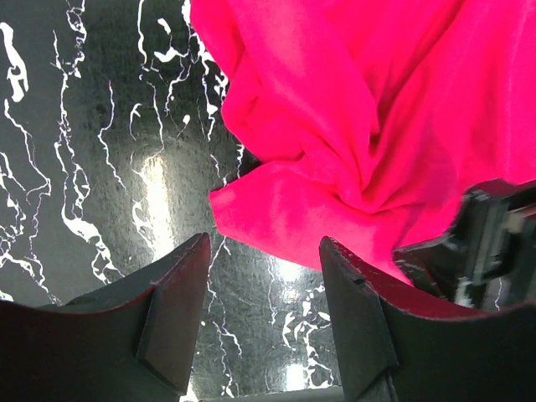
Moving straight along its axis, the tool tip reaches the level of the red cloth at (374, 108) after 12 centimeters.
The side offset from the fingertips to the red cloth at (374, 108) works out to 8 centimeters to the right.
